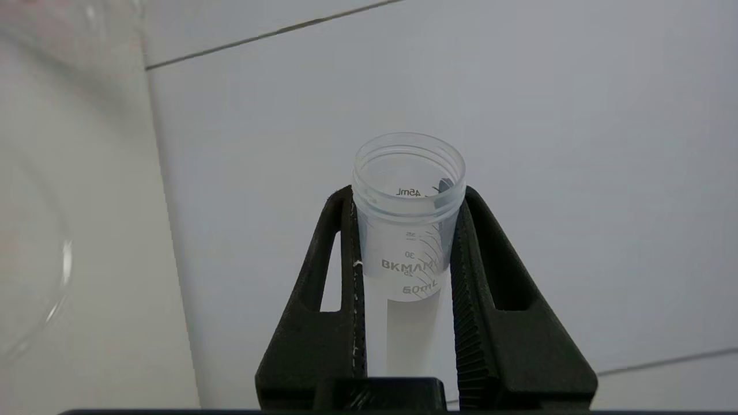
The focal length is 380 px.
Find the depth of point (556, 233).
(A) 35.3 cm
(B) 18.9 cm
A
depth from camera for point (232, 90)
(A) 39.2 cm
(B) 26.6 cm
A
i need the depth for point (4, 195)
(A) 22.2 cm
(B) 36.5 cm
(C) 13.5 cm
A
Camera-wise, point (33, 338) or point (633, 380), which is closer?
(A) point (33, 338)
(B) point (633, 380)
A
i need the depth for point (583, 325)
(A) 34.6 cm
(B) 73.7 cm
A
What is the distance between the camera and point (489, 313)?
(A) 11.0 cm
(B) 6.8 cm
A
How distant is point (556, 233) from point (4, 195)?
(A) 19.2 cm
(B) 41.4 cm
B
